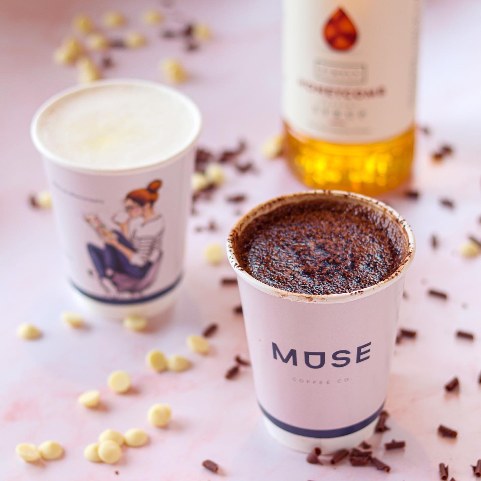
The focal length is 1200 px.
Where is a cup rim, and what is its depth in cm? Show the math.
Position in the image: (328, 296)
Edges: (227, 246), (415, 249)
Size in pixels = √((415 − 227)² + (249 − 246)²) = 188 px
Physical size ≈ 7.9 cm
Distance = focal length × physical size ÷ size in pixels = 1200 × 7.9 ÷ 188 = 50.4 cm
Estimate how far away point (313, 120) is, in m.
0.677
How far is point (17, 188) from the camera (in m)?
0.722
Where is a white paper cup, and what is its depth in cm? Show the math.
Position in the image: (317, 333)
Edges: (319, 190), (325, 452)
Size in pixels = √((325 − 319)² + (452 − 190)²) = 262 px
Physical size ≈ 11.1 cm
Distance = focal length × physical size ÷ size in pixels = 1200 × 11.1 ÷ 262 = 50.8 cm
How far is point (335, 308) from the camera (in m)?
0.485
